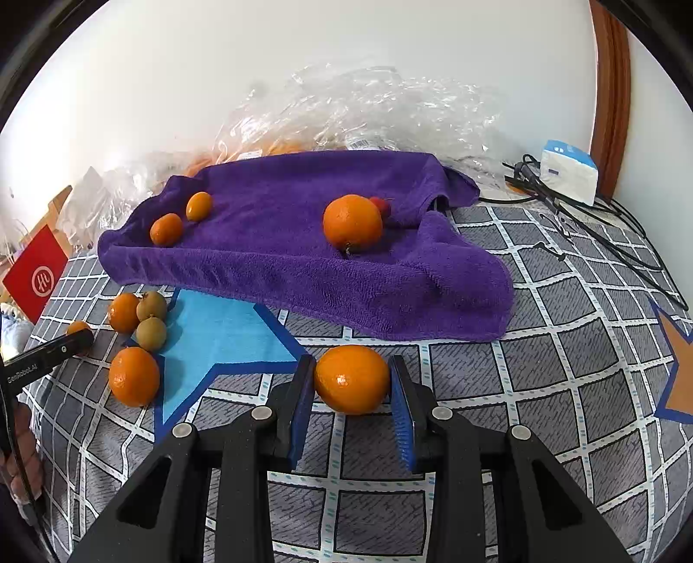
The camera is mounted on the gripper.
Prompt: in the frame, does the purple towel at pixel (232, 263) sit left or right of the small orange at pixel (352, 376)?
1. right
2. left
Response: 2. left

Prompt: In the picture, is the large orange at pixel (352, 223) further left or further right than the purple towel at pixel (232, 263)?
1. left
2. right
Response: 2. right

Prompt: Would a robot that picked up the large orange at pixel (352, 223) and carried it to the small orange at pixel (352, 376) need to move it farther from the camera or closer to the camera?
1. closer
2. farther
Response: 1. closer

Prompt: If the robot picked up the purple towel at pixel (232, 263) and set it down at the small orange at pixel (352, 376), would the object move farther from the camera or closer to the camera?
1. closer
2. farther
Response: 1. closer

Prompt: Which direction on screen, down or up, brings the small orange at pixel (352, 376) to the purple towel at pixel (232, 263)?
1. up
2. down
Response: 1. up

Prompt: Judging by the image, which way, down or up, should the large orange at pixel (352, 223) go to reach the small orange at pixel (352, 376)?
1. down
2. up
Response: 1. down

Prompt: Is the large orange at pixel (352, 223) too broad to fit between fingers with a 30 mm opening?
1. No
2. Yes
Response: 2. Yes

